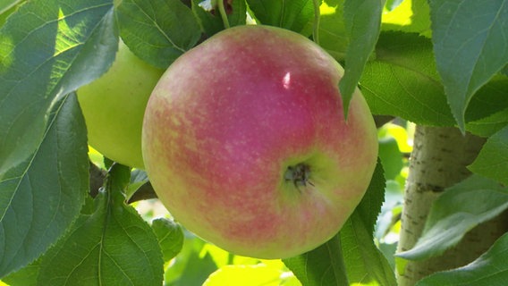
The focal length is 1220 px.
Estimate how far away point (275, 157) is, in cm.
39.7
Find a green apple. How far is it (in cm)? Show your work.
Location: (258, 142)
Edges: (176, 60), (341, 226)
Size in pixels = √((341 - 176)² + (226 - 60)²) = 234 px
Actual size ≈ 7.7 cm
Depth = focal length · actual size / size in pixels = 1220 · 7.7 / 234 = 40.1 cm
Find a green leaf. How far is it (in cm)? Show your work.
Location: (405, 80)
Edges: (379, 37), (433, 124)
Size in pixels = √((433 - 379)² + (124 - 37)²) = 102 px
Actual size ≈ 3.9 cm
Depth = focal length · actual size / size in pixels = 1220 · 3.9 / 102 = 46.6 cm
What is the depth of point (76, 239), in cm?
49.2
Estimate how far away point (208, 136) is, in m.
0.40
